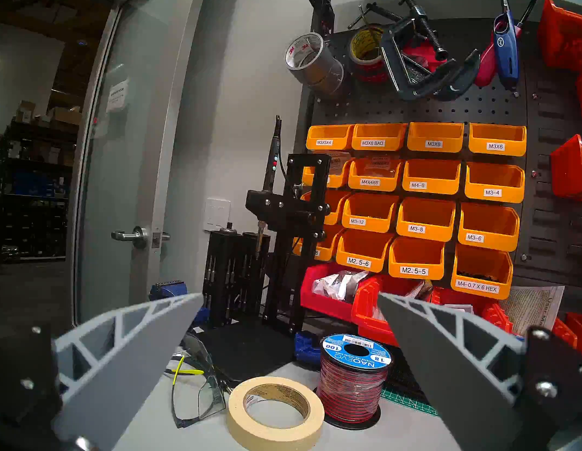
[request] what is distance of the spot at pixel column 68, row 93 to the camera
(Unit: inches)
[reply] The camera is 150.4 inches from the spot at pixel column 68, row 93.
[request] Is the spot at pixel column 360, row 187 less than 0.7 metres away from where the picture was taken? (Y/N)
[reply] Y
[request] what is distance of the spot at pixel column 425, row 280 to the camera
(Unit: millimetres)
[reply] Maybe 416 millimetres.
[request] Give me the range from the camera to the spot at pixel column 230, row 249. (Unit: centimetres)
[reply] The spot at pixel column 230, row 249 sits about 50.5 centimetres away.
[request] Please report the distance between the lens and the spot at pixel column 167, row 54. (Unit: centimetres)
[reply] 90.1 centimetres from the camera.
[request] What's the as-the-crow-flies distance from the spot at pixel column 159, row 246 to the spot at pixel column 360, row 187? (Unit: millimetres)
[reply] ~777 millimetres
